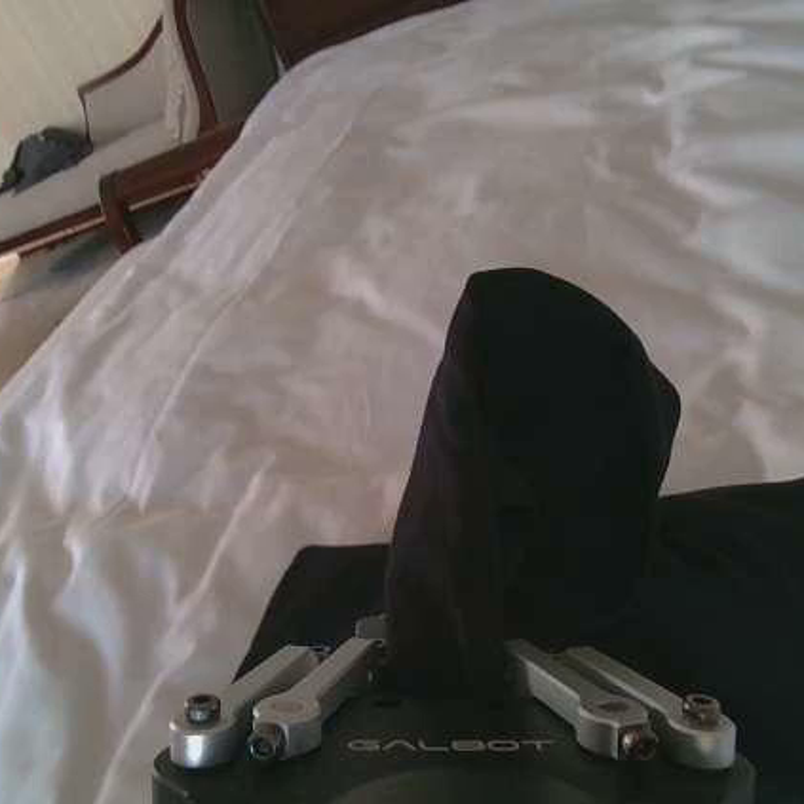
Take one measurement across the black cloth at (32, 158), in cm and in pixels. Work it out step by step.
Actual size ≈ 42.5 cm
Endpoints: (3, 173), (82, 135)
Apparent size = √((82 − 3)² + (173 − 135)²) = 88 px
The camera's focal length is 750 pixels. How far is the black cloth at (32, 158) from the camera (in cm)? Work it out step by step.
Distance = focal length × actual size ÷ apparent size = 750 × 42.5 ÷ 88 = 362.2 cm
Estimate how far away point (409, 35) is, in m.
1.300
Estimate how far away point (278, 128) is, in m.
1.186
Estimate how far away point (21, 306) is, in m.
3.469
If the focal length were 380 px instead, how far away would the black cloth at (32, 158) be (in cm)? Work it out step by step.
Distance = focal length × actual size ÷ apparent size = 380 × 42.5 ÷ 88 = 183.5 cm
